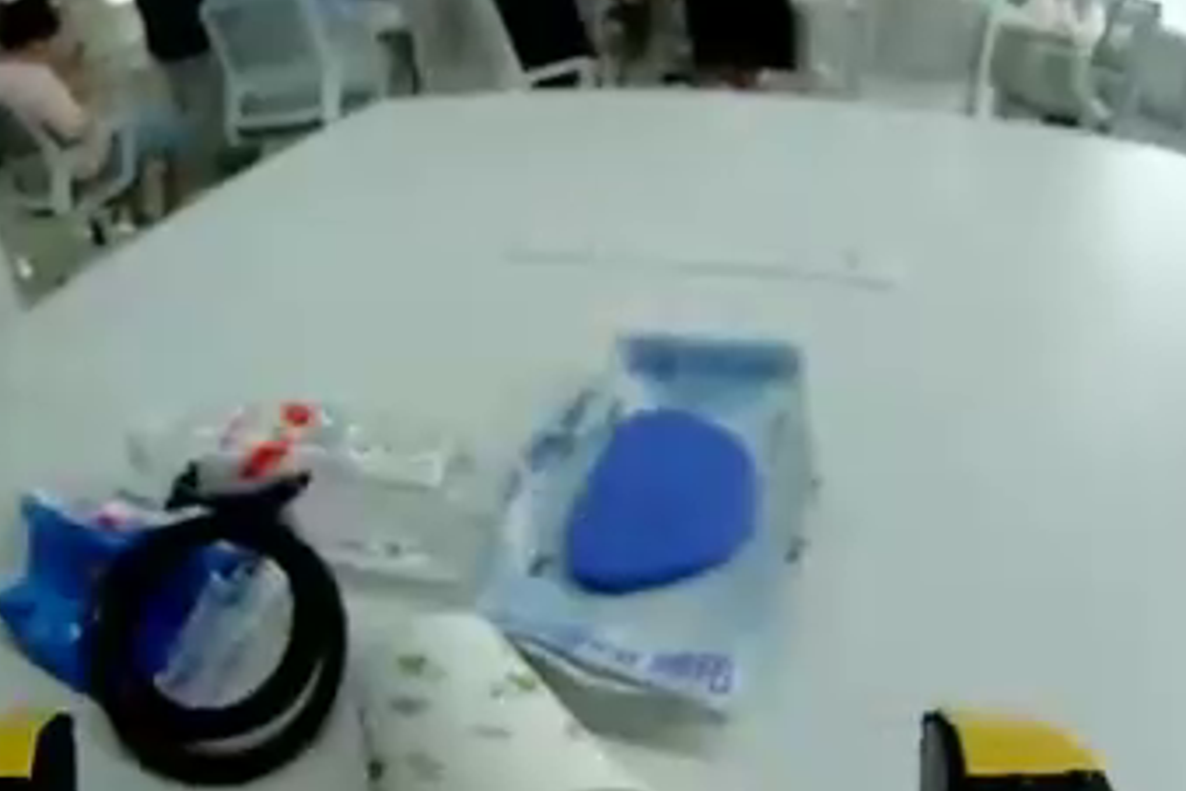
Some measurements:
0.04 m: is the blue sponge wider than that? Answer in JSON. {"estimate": true}
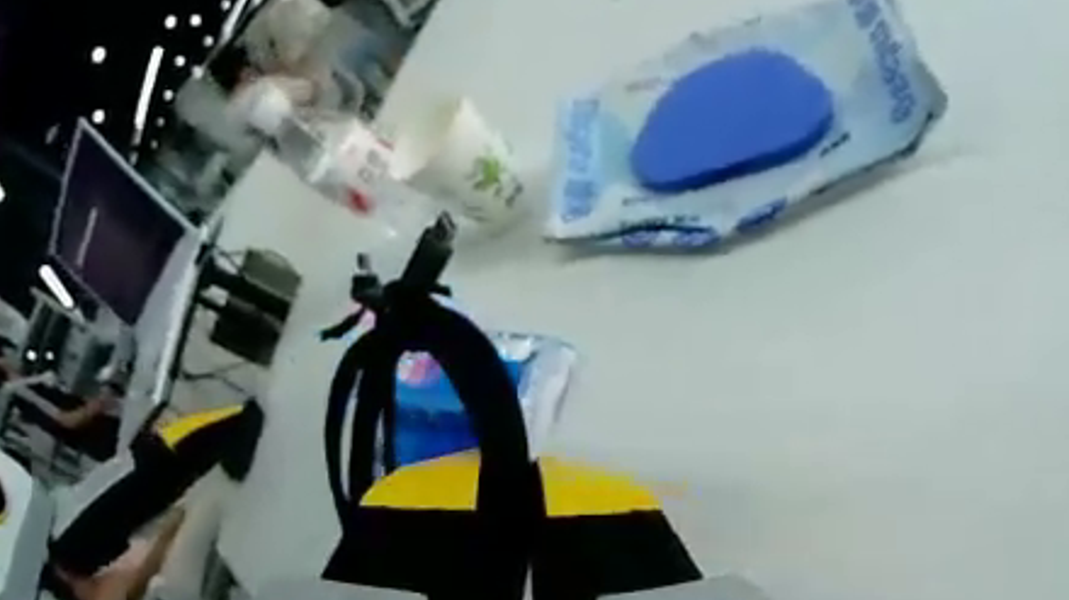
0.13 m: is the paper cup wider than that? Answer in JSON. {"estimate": false}
